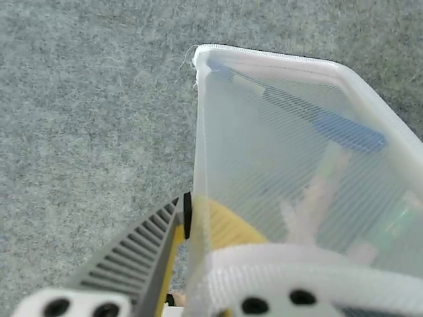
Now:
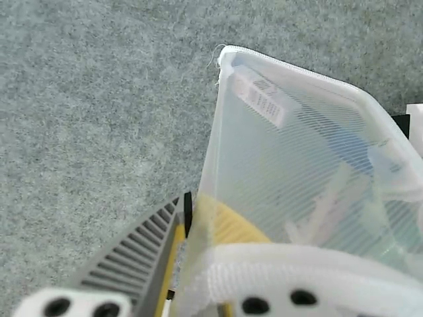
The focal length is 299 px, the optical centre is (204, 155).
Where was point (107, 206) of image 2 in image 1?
[94, 215]
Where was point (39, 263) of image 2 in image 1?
[35, 277]
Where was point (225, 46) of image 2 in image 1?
[198, 46]
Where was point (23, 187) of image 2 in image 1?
[11, 204]
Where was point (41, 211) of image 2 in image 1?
[30, 225]
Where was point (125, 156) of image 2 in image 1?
[108, 164]
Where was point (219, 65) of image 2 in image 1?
[194, 65]
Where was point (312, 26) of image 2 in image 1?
[281, 15]
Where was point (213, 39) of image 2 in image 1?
[183, 39]
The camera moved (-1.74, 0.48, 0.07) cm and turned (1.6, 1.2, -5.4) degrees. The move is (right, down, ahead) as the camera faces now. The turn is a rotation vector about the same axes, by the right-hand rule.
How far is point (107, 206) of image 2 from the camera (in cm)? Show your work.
Match in image 1: (94, 215)
Lens distortion: small
Without the rotation = (94, 215) rotated by (-1.6, -1.2, 5.4) degrees = (81, 213)
Parallax in x = 81 − 107 = -26 px
Pixels from centre = 81 − 204 = -123 px
Depth = (focal length × move right − pixels from centre × move ahead) / parallax = (299 × (-1.74) − (-123) × 0.07) / (-26) = (-520.26 − (-8.61)) / (-26) = -511.65 / (-26) = 19.7 cm
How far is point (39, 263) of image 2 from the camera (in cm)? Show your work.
Match in image 1: (35, 277)
Lens distortion: small
Without the rotation = (35, 277) rotated by (-1.6, -1.2, 5.4) degrees = (13, 271)
Parallax in x = 13 − 39 = -26 px
Pixels from centre = 13 − 204 = -191 px
Depth = (focal length × move right − pixels from centre × move ahead) / parallax = (299 × (-1.74) − (-191) × 0.07) / (-26) = (-520.26 − (-13.37)) / (-26) = -506.89 / (-26) = 19.5 cm
